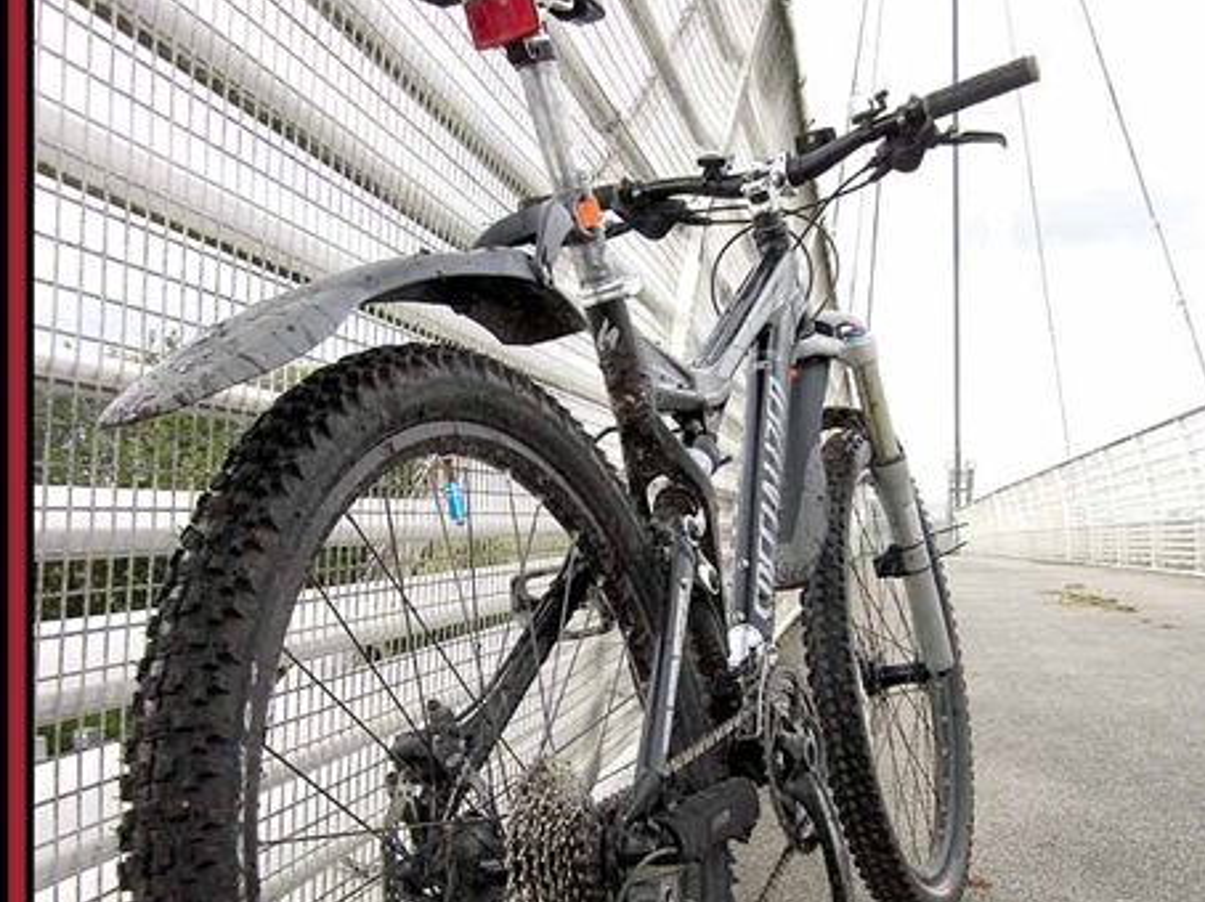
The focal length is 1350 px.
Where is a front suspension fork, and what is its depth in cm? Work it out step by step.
Location: (901, 505)
Edges: (853, 324), (943, 672)
Apparent span = √((943 - 853)² + (672 - 324)²) = 359 px
Real span ≈ 44.1 cm
Distance = focal length × real span / apparent span = 1350 × 44.1 / 359 = 165.8 cm
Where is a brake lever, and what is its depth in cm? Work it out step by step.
Location: (924, 144)
Edges: (871, 163), (1004, 136)
Apparent span = √((1004 - 871)² + (163 - 136)²) = 136 px
Real span ≈ 13.5 cm
Distance = focal length × real span / apparent span = 1350 × 13.5 / 136 = 134.0 cm
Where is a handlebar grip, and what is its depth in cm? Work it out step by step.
Location: (983, 86)
Edges: (924, 107), (1039, 64)
Apparent span = √((1039 - 924)² + (107 - 64)²) = 123 px
Real span ≈ 11.4 cm
Distance = focal length × real span / apparent span = 1350 × 11.4 / 123 = 125.1 cm
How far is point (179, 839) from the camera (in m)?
0.676
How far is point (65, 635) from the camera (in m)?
0.829
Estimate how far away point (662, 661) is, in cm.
103.9
